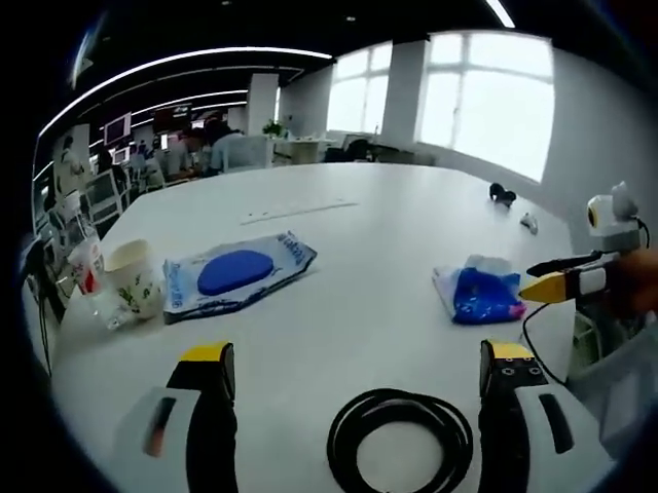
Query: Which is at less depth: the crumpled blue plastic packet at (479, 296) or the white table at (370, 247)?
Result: The crumpled blue plastic packet.
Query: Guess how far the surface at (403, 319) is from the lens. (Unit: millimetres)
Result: 238 mm.
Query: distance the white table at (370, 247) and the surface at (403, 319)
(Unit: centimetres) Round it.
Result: 16 cm.
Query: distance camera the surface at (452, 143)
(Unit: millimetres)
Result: 2196 mm.
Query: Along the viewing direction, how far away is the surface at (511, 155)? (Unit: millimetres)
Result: 1649 mm.
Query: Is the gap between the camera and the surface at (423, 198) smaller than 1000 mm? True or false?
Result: True.
